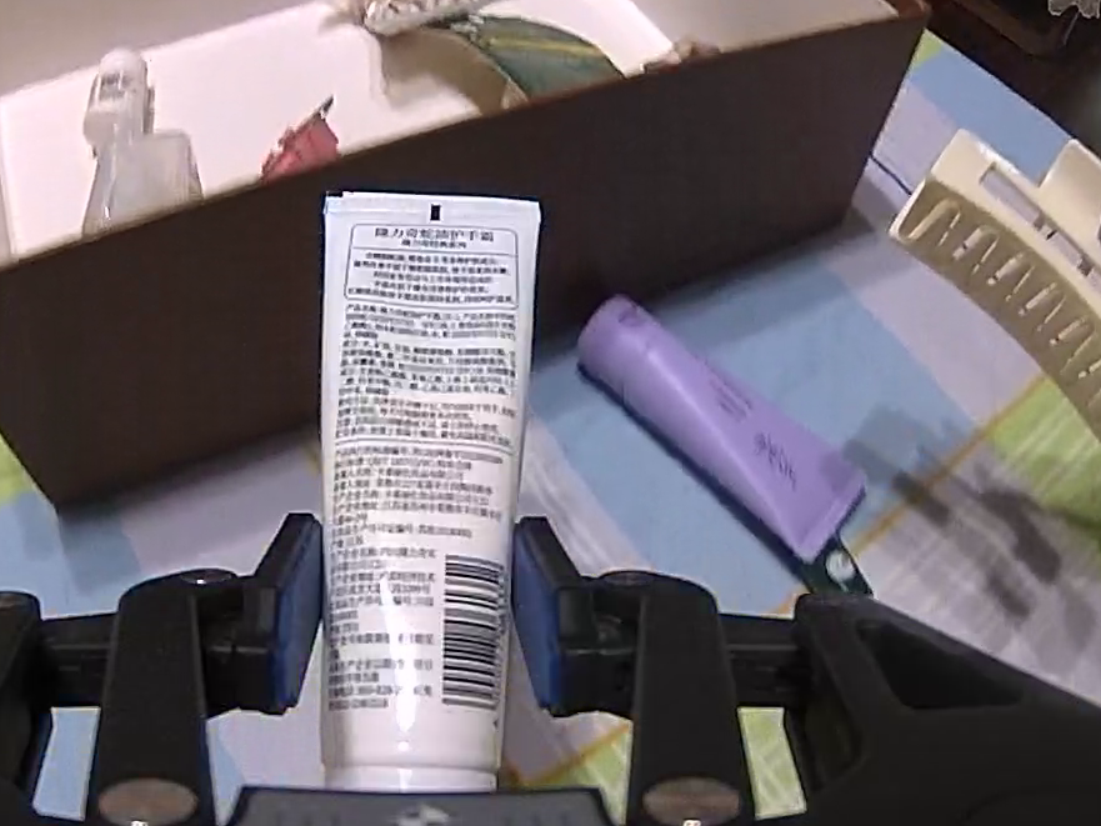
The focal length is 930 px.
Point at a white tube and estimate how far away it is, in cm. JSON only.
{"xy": [421, 465], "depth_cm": 15.1}
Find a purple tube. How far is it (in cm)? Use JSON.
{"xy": [727, 440], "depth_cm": 28.5}
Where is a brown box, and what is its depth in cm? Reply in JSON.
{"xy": [210, 348], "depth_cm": 25.7}
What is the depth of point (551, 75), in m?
0.378
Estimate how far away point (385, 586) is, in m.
0.144
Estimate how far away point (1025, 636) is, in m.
0.256
